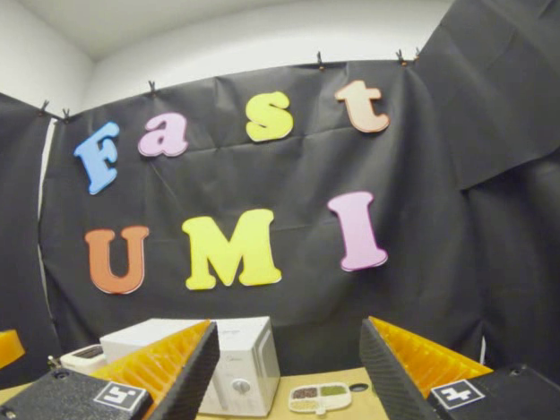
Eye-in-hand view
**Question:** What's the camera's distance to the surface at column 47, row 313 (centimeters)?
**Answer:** I'd say 76.5 cm.

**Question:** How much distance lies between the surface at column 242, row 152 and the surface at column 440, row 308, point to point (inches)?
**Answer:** Around 36.4 in, point to point.

